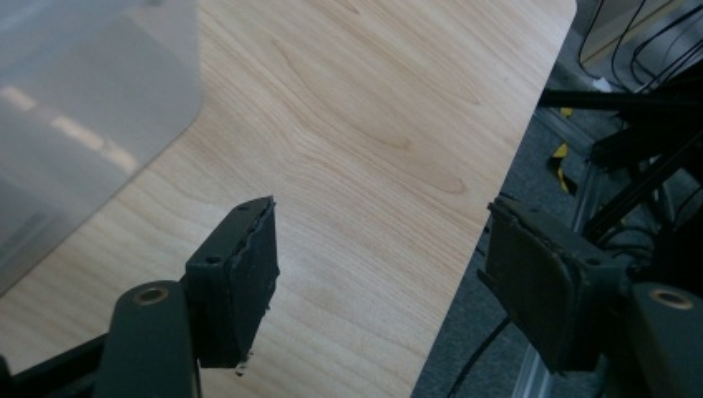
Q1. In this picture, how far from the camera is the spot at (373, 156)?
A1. 20.3 cm or so.

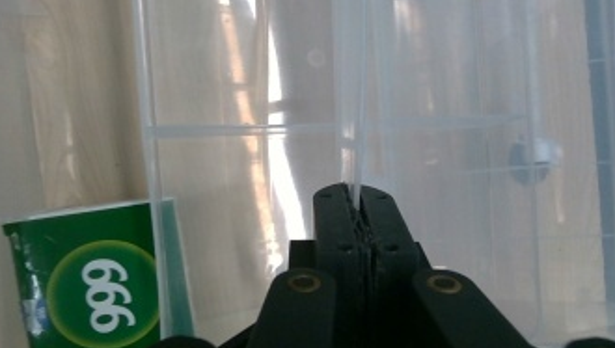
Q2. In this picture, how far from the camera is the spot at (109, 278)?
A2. 19.4 cm or so.

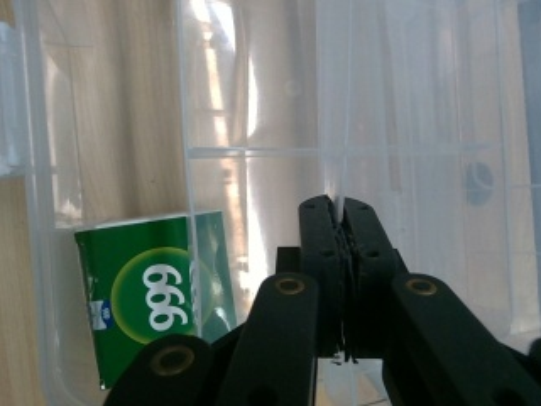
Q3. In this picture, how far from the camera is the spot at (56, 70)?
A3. 26.1 cm or so.

